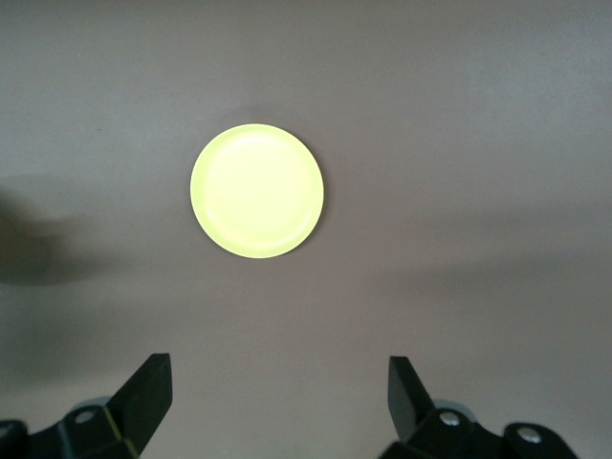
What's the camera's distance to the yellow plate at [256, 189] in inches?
20.7
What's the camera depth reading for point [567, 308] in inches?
21.1
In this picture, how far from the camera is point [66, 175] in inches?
21.4
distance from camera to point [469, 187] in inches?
20.2
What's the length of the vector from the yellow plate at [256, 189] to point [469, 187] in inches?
11.7
